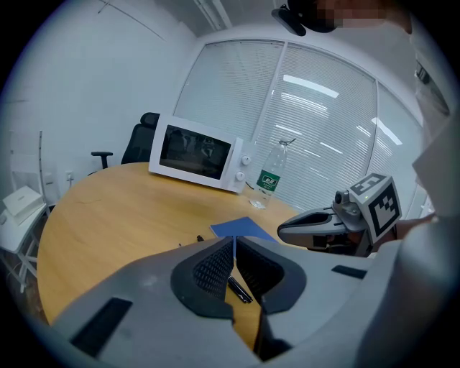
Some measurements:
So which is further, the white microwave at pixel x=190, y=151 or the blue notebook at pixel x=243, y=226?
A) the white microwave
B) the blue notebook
A
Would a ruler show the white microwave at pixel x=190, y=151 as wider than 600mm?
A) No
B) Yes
A
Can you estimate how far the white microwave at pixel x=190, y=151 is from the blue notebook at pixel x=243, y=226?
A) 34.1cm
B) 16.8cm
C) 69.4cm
A
